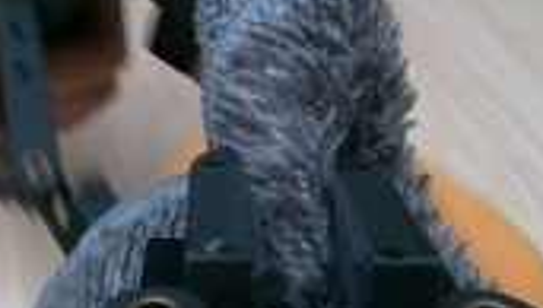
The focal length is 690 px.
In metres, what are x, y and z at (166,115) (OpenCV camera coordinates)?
(-0.051, -0.018, 0.332)

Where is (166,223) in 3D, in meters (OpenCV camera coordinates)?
(-0.015, 0.010, 0.095)

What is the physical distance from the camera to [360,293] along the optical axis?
0.249 ft

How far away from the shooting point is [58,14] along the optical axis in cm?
17.3

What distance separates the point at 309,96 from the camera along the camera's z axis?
0.094 metres

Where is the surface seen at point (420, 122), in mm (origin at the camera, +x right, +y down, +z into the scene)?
(70, -15, 333)

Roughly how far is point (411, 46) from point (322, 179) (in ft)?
0.969

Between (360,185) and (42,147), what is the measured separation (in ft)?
0.268

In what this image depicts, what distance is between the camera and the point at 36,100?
14.8 centimetres

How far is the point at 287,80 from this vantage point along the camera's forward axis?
0.093m

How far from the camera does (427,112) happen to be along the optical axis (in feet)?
1.106

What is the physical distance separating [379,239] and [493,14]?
1.141ft

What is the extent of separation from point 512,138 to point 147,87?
17.6 cm

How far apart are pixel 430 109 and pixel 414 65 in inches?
1.33

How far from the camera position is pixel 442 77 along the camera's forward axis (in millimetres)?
356

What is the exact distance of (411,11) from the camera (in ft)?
1.299

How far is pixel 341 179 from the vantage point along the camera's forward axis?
0.300ft

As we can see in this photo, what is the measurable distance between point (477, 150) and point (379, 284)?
0.855 feet
